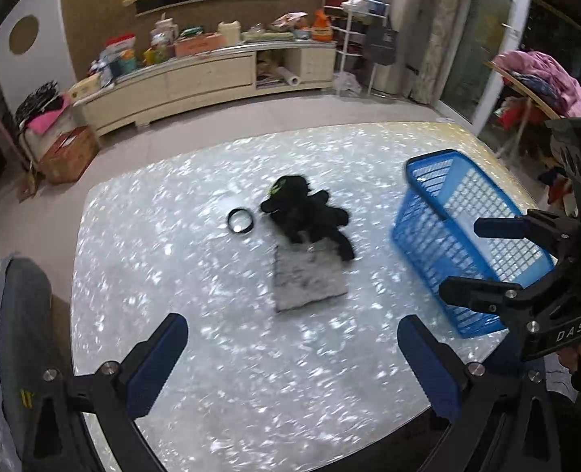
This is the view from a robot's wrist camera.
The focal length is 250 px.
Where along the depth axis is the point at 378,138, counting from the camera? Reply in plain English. The scene depth at the point at 378,138 is 552 millimetres.
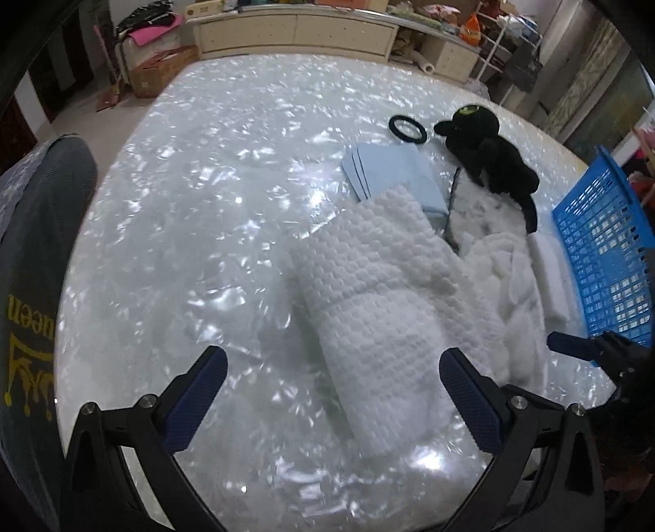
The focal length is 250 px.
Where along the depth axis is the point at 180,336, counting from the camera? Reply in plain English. The scene depth at the point at 180,336 is 132 millimetres.
